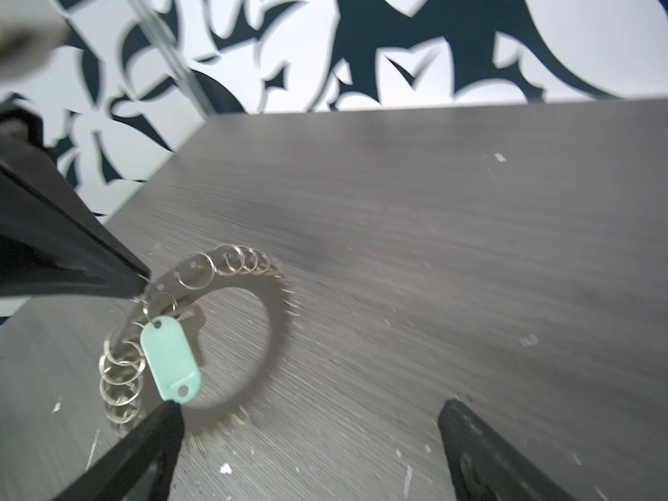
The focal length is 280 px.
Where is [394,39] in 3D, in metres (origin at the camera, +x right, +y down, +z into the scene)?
(0.093, -0.308, 0.449)

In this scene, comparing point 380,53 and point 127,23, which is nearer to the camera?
point 380,53

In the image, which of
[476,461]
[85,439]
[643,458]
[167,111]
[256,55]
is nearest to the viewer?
[476,461]

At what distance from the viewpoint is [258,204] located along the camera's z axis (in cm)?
44.6

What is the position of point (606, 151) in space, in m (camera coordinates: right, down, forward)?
(0.277, -0.095, 0.312)

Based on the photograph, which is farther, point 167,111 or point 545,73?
point 167,111

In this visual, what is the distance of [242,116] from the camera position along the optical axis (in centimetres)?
67.8

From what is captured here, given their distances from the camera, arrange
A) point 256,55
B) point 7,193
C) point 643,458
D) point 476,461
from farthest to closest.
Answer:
1. point 256,55
2. point 643,458
3. point 7,193
4. point 476,461

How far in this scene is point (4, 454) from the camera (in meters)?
0.311

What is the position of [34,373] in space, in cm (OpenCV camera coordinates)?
(-44.3, 17.1, 37.8)

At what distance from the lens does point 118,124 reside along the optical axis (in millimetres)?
640

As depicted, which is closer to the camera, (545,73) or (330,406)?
(330,406)

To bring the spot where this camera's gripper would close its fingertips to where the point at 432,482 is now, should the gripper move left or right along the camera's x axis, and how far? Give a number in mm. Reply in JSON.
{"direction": "right", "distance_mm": 75}

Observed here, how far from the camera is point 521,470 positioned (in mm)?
67

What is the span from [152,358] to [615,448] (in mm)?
282

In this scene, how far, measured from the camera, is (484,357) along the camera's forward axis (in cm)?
23.2

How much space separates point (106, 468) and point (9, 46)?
0.457 feet

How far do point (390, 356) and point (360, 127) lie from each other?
1.196 feet

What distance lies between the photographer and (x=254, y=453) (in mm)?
236

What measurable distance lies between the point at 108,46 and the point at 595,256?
2.998 feet

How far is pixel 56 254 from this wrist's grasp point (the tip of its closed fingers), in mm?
137

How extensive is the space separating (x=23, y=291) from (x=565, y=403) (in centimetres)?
33.3

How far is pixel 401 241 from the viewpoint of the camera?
0.320 metres

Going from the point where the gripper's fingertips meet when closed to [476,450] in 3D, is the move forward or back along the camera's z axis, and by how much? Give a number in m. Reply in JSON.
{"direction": "back", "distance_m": 0.019}

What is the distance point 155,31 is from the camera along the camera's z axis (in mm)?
652

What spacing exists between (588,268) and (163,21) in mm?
899

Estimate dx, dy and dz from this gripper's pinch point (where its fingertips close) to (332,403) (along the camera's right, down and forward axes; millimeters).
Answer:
(7, 74, 149)
